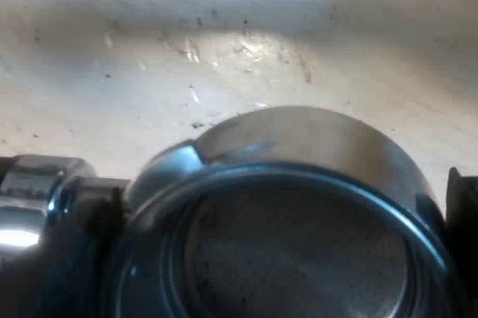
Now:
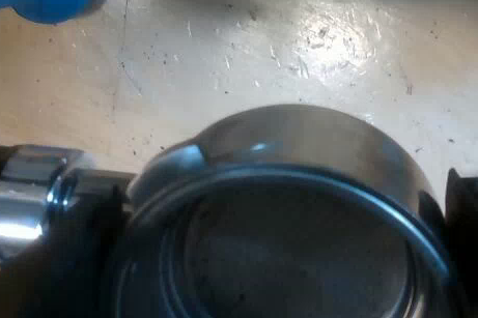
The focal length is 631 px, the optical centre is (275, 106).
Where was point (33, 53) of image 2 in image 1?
out of view
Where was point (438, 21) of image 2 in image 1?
[338, 4]
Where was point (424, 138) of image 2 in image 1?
hidden
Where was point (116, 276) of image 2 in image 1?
on the gripper
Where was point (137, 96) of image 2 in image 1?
[5, 77]
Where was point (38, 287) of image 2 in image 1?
on the gripper
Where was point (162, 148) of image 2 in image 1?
[35, 136]
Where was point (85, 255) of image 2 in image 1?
on the gripper
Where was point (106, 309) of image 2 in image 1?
on the gripper
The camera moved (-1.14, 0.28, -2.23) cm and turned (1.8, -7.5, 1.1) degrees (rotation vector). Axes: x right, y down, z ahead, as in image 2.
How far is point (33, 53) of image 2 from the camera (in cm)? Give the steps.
Same point in image 1: out of view, so can't triangulate
Estimated depth ≈ 31.5 cm
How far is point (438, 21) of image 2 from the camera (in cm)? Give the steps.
Same point in image 1: (338, 4)
Lens distortion: small
With the camera's turn undone = (338, 4) rotated by (-1.8, 7.5, -1.1) degrees = (421, 20)
Parallax in x = 421 - 438 = -17 px
Pixels from centre = 421 - 275 = 146 px
Depth = (focal length × move right - pixels from centre × move ahead) / parallax = (631 × (-1.14) - 146 × (-2.23)) / (-17) = (-719.34 - (-325.58)) / (-17) = -393.76 / (-17) = 23.2 cm
